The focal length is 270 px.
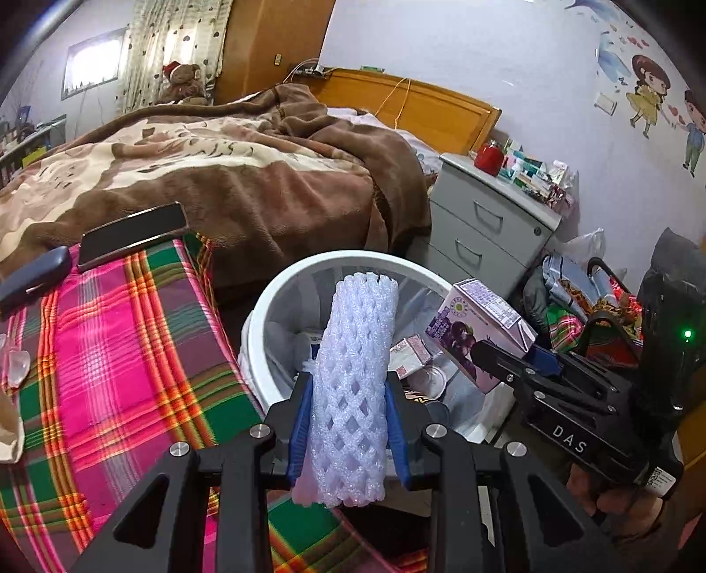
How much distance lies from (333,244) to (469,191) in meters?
0.424

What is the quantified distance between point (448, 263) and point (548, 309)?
0.418m

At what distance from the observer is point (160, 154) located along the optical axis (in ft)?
1.887

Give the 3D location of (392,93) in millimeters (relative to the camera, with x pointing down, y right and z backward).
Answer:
(-1079, 215, -1027)

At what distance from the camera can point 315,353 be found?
0.976 feet

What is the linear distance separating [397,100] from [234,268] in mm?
1167

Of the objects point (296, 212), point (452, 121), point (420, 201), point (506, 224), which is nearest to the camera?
point (296, 212)

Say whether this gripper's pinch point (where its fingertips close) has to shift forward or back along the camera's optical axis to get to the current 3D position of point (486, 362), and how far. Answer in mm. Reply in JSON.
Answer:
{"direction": "forward", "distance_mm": 34}

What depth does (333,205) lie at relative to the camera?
2.047 feet

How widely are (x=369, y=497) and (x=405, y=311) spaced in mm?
276

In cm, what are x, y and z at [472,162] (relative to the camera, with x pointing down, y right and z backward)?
(-45.7, 38.2, -69.4)

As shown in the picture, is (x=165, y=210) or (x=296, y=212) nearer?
(x=165, y=210)

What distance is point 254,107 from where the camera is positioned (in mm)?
1057

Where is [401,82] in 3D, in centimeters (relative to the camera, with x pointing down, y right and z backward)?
(-112.6, 25.6, -97.4)

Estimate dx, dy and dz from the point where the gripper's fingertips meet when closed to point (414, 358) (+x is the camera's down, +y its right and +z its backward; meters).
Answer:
(0.016, 0.067, -0.142)

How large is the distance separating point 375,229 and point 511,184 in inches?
18.74

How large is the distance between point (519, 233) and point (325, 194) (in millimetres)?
529

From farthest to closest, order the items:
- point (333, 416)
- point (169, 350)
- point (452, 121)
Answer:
point (452, 121)
point (169, 350)
point (333, 416)

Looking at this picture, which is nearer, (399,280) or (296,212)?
(399,280)

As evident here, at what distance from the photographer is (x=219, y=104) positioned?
1.565m

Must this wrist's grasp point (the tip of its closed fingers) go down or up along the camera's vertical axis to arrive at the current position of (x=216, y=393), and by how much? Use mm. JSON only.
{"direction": "down", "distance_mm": 25}

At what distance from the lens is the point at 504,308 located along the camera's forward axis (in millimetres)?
171

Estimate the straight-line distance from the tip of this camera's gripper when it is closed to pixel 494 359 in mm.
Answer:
99

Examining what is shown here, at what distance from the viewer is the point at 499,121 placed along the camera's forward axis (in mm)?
822

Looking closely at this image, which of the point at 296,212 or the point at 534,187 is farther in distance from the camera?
the point at 534,187

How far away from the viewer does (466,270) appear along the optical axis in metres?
0.798

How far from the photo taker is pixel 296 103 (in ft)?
3.282
